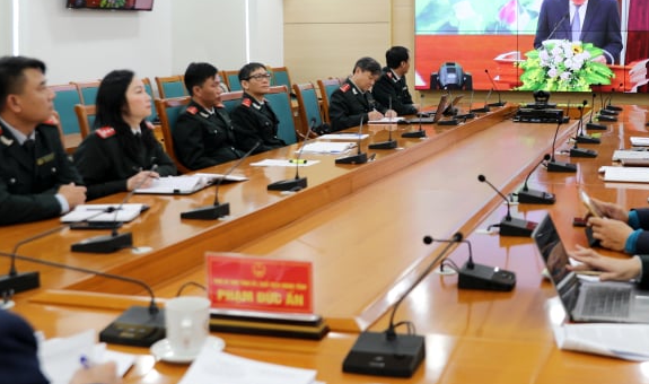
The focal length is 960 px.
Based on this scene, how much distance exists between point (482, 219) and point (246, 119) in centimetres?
280

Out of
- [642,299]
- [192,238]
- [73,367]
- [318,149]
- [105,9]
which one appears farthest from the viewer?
[105,9]

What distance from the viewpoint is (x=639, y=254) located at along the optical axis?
2389 millimetres

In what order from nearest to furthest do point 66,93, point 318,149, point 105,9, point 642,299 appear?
1. point 642,299
2. point 318,149
3. point 66,93
4. point 105,9

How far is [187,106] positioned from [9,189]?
1727mm

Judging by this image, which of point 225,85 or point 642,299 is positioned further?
point 225,85

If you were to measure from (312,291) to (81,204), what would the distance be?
157 centimetres

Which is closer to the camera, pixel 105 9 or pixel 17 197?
pixel 17 197

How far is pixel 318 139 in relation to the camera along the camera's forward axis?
511 centimetres

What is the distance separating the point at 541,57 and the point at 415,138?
4.42 metres

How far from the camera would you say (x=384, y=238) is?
2835 mm

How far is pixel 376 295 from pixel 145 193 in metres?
1.47

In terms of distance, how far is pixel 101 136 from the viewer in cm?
381

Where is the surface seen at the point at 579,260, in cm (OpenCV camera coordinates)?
(58, 16, 218)

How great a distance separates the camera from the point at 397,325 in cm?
174

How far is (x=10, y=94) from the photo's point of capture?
10.4 feet

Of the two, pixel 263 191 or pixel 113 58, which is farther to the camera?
pixel 113 58

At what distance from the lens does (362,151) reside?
463 centimetres

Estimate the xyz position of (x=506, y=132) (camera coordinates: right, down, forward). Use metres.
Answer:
(1.18, -0.39, 6.21)

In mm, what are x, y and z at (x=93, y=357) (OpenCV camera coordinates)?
(-387, 277, 1625)

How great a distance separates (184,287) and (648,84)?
7754mm

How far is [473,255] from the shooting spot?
2515 millimetres

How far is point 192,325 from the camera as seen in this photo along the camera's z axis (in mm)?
1628
